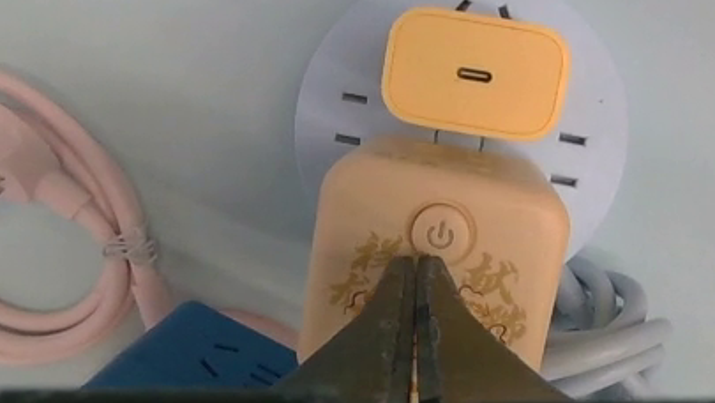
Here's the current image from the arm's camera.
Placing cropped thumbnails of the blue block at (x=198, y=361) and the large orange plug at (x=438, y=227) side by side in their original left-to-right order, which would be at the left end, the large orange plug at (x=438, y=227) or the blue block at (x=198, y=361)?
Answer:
the blue block
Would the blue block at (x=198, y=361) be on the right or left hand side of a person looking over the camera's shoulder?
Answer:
left
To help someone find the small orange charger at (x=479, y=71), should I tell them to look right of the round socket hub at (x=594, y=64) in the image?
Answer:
no
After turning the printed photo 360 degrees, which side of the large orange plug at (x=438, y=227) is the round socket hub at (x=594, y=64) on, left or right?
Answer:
right
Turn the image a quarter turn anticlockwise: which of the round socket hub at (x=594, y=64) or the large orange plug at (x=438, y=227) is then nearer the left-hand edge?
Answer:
the round socket hub
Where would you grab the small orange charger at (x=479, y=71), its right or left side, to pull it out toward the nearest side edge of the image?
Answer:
right
